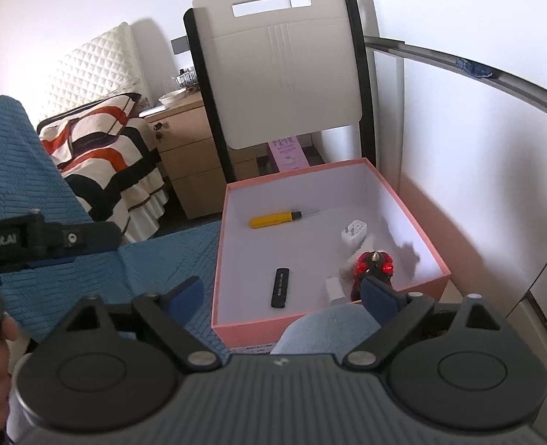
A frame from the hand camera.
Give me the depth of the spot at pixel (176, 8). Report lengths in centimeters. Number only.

102.2

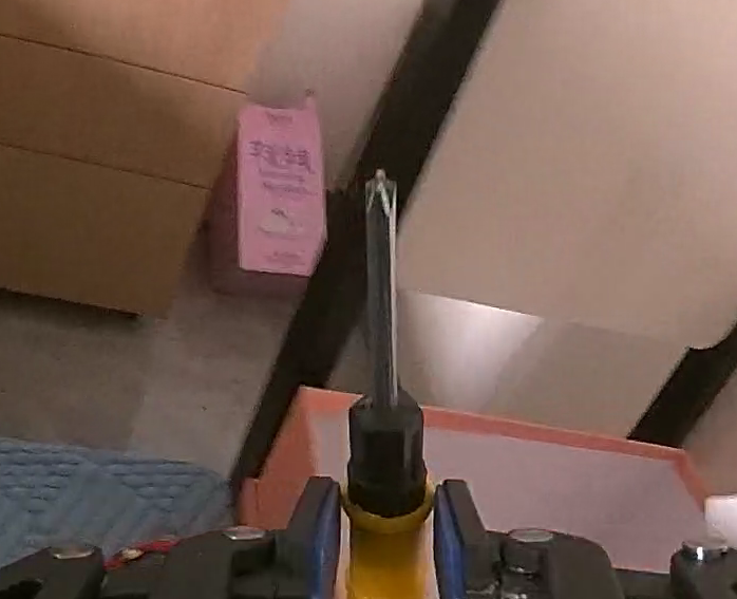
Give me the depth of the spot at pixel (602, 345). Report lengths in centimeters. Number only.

78.1

